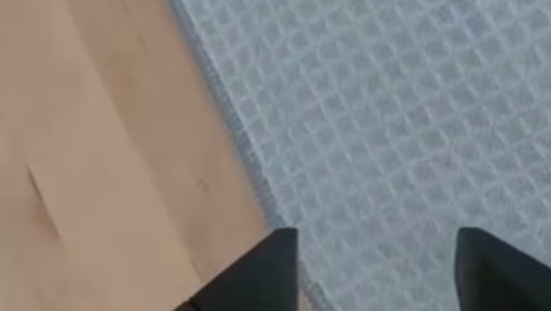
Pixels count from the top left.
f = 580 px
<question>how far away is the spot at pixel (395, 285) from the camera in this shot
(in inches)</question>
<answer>6.6 in.</answer>
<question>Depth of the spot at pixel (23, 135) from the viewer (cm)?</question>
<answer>23.0 cm.</answer>
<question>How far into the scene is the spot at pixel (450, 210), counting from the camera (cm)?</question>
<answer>16.2 cm.</answer>
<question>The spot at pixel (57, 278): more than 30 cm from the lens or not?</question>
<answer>Nope.</answer>
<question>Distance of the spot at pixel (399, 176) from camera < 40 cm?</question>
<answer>Yep.</answer>
